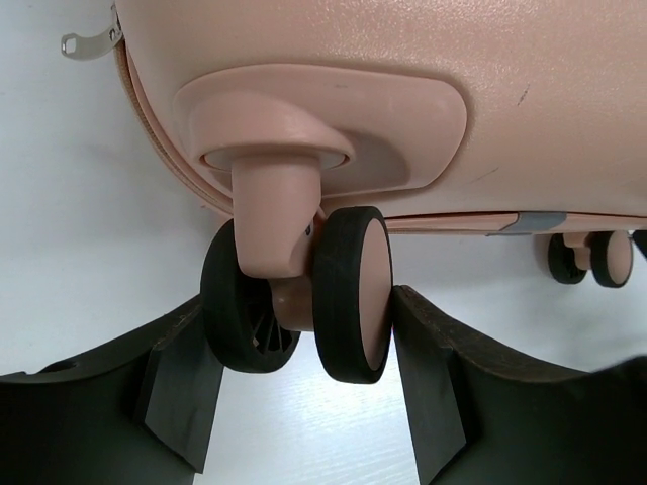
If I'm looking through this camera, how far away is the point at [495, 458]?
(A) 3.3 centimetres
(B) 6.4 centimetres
(B)
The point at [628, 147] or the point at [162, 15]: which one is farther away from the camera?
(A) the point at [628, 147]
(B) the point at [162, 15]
(A)
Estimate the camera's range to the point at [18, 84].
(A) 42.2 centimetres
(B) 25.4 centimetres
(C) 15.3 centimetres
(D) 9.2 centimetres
(B)
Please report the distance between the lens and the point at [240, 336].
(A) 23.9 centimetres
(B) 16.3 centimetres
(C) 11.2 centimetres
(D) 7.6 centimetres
(C)
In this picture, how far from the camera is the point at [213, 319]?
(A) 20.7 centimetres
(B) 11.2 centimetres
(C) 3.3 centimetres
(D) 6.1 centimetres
(B)
